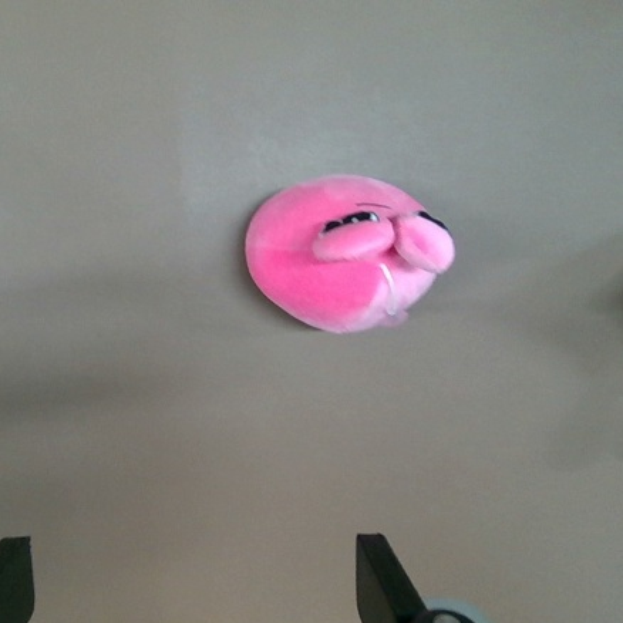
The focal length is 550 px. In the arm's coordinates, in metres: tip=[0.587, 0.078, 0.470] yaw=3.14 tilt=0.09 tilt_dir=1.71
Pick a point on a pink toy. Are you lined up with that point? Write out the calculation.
Pink toy: at (342, 252)
Going straight down, the gripper lands at: (211, 310)
Gap right in the image: about 0.106 m
Gap up in the image: about 0.071 m
Image right, in the arm's axes = (cos(yaw), sin(yaw)) = (cos(3.14), sin(3.14)) = (-1.000, 0.002)
Image up, in the arm's axes = (-sin(yaw), cos(yaw)) = (-0.002, -1.000)
Move = gap right * image right + gap up * image up = 0.106 * (-1.000, 0.002) + 0.071 * (-0.002, -1.000) = (-0.106, -0.071) m
Target = tip + move = (0.587, 0.078) + (-0.106, -0.071) = (0.481, 0.007) m
Distance to move = sqrt((-0.106)^2 + (-0.071)^2) = 0.128 m
Lined up (within 0.02 m)? 0.128 >= 0.02, so no
